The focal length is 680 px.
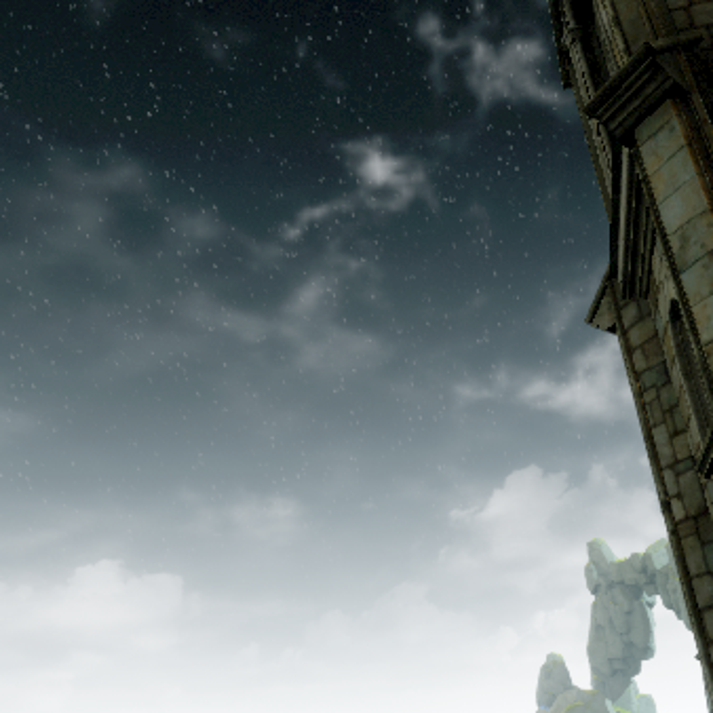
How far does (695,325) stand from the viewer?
233 inches

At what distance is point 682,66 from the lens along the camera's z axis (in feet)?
22.4

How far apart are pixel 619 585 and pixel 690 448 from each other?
2846 inches

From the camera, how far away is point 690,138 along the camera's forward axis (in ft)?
20.9

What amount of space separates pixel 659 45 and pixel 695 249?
2.25 m

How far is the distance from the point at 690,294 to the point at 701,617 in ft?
14.4

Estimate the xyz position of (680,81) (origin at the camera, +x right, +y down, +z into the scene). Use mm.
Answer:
(3305, -2762, 6610)

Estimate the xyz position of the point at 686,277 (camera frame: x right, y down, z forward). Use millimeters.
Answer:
(3083, -724, 5950)

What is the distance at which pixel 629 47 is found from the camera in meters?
7.92

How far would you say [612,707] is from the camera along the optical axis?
67151 mm

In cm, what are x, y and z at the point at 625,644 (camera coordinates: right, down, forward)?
(2989, 3174, 6936)

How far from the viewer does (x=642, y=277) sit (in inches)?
368

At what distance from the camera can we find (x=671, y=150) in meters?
6.47

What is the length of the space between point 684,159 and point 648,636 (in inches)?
2956

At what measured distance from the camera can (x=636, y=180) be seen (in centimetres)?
791

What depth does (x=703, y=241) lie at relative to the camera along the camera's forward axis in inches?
231
